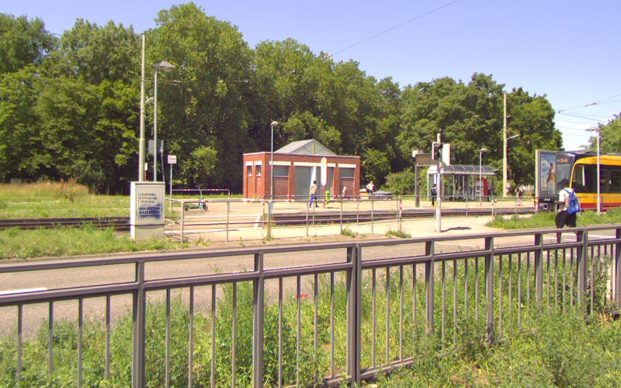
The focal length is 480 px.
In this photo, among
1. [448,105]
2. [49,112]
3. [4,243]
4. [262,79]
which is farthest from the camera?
[262,79]

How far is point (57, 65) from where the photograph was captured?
54.0 m

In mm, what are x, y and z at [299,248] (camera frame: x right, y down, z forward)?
(-287, 1272, 11952)

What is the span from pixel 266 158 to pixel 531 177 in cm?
1656

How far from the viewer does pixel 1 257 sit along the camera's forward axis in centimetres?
878

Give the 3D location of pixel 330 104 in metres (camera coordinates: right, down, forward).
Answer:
(2.81, -12.92, 72.40)

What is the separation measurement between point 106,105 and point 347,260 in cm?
4608

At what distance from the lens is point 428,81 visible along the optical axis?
6976cm

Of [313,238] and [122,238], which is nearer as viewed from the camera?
[122,238]

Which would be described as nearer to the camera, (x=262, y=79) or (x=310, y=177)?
(x=310, y=177)

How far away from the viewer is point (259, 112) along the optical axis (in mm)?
64814

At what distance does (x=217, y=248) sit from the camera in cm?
1146

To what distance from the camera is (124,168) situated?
166 ft

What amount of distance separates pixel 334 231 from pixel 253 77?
55.3m

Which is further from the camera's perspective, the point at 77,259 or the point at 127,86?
the point at 127,86

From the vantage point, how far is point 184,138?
52283 millimetres

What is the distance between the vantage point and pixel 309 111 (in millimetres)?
67930

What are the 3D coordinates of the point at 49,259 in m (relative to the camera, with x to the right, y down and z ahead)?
(-5.25, 1.29, 9.23)

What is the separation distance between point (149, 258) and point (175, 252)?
3.44 feet

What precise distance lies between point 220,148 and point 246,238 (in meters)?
48.4

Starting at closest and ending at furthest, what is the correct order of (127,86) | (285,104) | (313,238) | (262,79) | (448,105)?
(313,238)
(127,86)
(448,105)
(262,79)
(285,104)

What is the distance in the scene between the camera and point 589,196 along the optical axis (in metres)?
29.0

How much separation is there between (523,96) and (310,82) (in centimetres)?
3397
